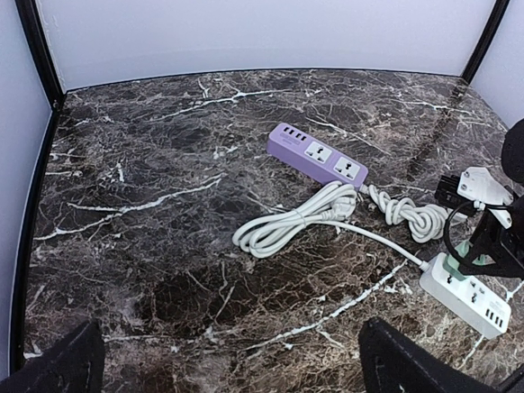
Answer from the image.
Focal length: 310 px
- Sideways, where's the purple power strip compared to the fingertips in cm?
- right by 9.4cm
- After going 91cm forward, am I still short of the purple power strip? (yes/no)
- no
